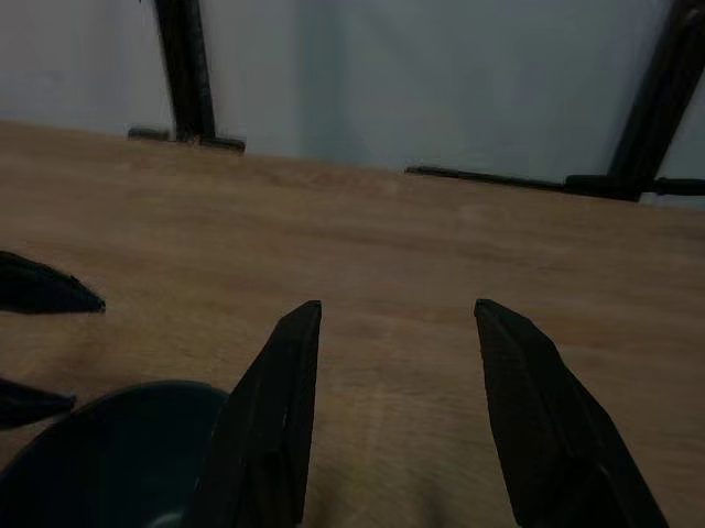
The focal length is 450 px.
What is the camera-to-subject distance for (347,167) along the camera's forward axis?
20.17 inches

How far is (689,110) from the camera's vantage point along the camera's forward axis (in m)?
0.726

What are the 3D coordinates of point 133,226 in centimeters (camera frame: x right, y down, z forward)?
(-19.2, -2.9, 38.9)

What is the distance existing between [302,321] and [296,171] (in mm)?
430

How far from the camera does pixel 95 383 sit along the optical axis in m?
0.242

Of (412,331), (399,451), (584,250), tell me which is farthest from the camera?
(584,250)

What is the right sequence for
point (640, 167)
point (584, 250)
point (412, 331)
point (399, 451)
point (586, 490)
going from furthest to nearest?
point (640, 167) > point (584, 250) > point (412, 331) > point (399, 451) > point (586, 490)

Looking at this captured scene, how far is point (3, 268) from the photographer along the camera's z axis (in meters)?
0.168

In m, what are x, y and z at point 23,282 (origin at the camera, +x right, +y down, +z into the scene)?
(-0.132, 0.009, 0.177)

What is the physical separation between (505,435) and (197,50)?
91.7 cm

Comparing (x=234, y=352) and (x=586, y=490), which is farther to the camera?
(x=234, y=352)

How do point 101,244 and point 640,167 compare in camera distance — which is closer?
point 101,244

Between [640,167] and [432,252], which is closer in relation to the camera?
[432,252]

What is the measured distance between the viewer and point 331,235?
0.389 m

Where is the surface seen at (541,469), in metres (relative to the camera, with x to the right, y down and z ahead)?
(0.030, 0.033, 0.070)

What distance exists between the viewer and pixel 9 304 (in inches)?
7.13

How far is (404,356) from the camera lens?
268 mm

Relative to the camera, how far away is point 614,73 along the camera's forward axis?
798 millimetres

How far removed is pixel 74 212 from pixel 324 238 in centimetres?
23.0

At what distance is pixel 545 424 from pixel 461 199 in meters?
0.402

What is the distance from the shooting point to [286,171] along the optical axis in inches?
19.77

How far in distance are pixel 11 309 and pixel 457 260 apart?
29.0cm

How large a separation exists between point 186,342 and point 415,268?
0.578ft
